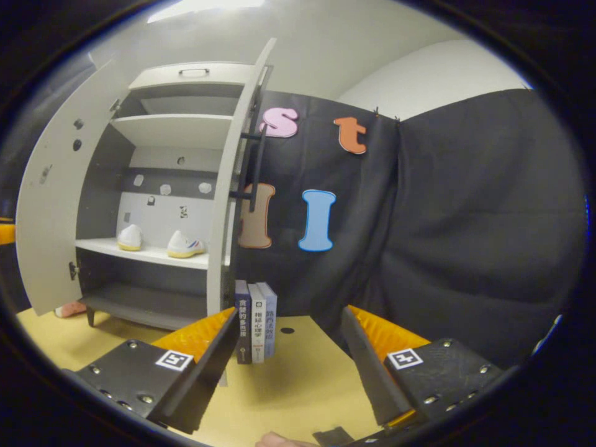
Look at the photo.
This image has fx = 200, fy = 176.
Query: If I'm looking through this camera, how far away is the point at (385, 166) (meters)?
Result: around 0.996 m
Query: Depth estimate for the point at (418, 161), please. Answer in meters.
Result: around 0.911 m
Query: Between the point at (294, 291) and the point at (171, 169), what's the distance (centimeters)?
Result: around 82.5 cm
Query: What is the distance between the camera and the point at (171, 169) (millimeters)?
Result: around 656 mm
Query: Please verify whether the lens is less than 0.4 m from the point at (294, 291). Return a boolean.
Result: false
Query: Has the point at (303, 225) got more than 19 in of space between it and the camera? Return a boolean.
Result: true
